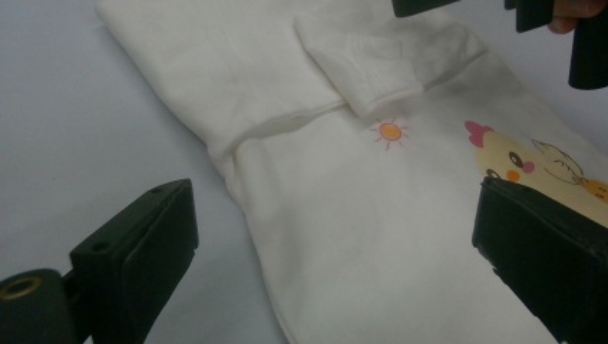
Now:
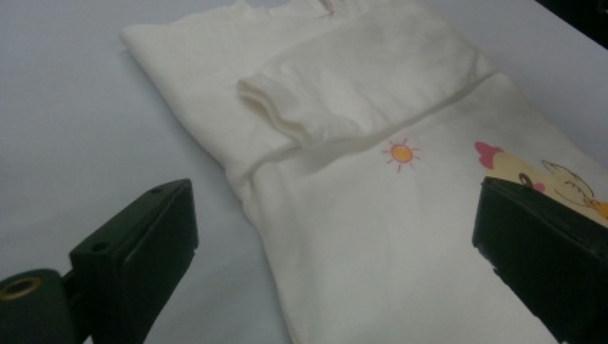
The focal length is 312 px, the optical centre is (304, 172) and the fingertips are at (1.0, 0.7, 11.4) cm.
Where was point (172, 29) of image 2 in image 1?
[150, 3]
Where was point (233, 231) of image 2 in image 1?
[215, 209]
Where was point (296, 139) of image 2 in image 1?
[280, 114]
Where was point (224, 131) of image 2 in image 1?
[205, 105]
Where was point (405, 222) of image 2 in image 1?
[393, 201]
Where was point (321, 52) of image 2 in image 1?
[309, 28]
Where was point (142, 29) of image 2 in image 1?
[119, 3]
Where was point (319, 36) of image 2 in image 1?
[306, 13]
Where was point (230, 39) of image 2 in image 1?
[213, 14]
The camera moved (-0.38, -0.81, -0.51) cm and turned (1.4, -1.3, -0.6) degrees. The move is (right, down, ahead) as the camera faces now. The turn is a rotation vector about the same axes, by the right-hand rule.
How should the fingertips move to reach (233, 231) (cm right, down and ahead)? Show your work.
Same point in image 1: (215, 209)
Lens distortion: small
With the camera's turn undone = (215, 209) rotated by (-1.4, 1.3, 0.6) degrees = (222, 216)
Shift in y = 216 - 231 = -15 px
Pixels from centre = 216 - 172 = 44 px
Depth = (focal length × move down - pixels from centre × move ahead) / shift = (312 × (-0.81) - 44 × (-0.51)) / (-15) = (-252.72 - (-22.44)) / (-15) = -230.28 / (-15) = 15.4 cm
Right of the camera = (x - centre x) × depth / focal length = (233 - 304) × 15.4 / 312 = -3.5 cm
Down from the camera = (y - centre y) × depth / focal length = (231 - 172) × 15.4 / 312 = 2.9 cm
From the fingertips = (right, down, depth) - fingertips = (-3.5, 2.9, 15.4) - (1.0, 0.7, 11.4) = (-4.5, 2.2, 4.0) cm
Between the fingers? no
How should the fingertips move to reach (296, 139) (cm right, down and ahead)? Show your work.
Same point in image 1: (280, 114)
Lens distortion: small
With the camera's turn undone = (280, 114) rotated by (-1.4, 1.3, 0.6) degrees = (288, 122)
Shift in y = 122 - 139 = -17 px
Pixels from centre = 122 - 172 = -50 px
Depth = (focal length × move down - pixels from centre × move ahead) / shift = (312 × (-0.81) - (-50) × (-0.51)) / (-17) = (-252.72 - 25.5) / (-17) = -278.22 / (-17) = 16.4 cm
Right of the camera = (x - centre x) × depth / focal length = (296 - 304) × 16.4 / 312 = -0.4 cm
Down from the camera = (y - centre y) × depth / focal length = (139 - 172) × 16.4 / 312 = -1.7 cm
From the fingertips = (right, down, depth) - fingertips = (-0.4, -1.7, 16.4) - (1.0, 0.7, 11.4) = (-1.4, -2.4, 5.0) cm
Between the fingers? no
